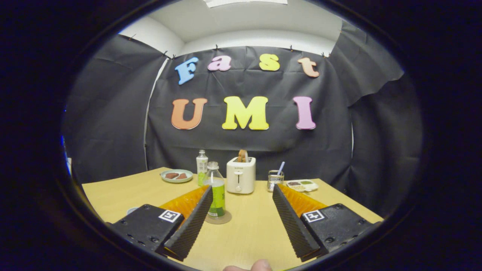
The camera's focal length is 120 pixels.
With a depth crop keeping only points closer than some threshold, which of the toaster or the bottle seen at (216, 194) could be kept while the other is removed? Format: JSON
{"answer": "the bottle"}

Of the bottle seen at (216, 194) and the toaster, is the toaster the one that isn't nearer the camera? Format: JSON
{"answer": "yes"}

